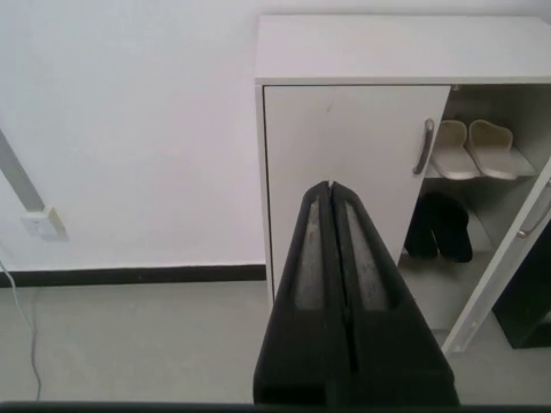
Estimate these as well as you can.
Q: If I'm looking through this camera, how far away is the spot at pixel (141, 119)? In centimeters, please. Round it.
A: 89cm
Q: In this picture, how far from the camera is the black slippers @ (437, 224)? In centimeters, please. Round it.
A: 92cm
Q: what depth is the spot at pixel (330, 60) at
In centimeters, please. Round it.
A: 53cm
